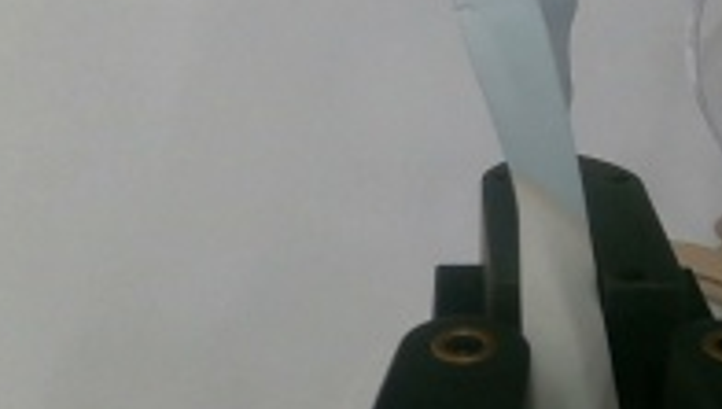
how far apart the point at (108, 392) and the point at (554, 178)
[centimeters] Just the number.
19.3
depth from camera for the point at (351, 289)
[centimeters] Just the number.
25.1
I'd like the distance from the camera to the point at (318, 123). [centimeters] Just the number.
26.9
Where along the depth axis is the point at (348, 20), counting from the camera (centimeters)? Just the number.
27.9
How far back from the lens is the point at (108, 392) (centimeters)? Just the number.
25.3
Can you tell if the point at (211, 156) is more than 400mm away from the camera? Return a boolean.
false
